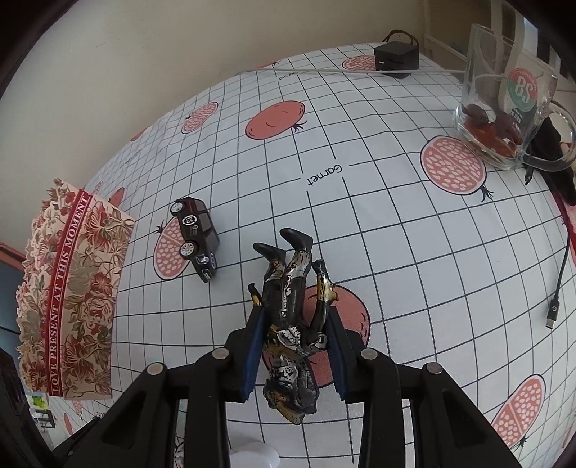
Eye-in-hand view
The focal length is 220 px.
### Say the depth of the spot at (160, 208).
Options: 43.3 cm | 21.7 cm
21.7 cm

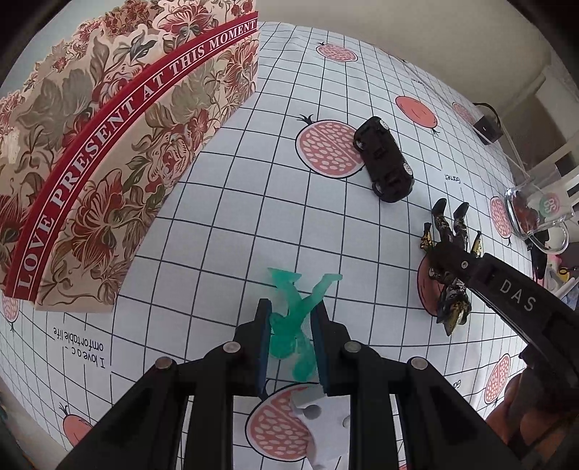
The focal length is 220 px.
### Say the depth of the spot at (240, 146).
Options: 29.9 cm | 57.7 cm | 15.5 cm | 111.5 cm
15.5 cm

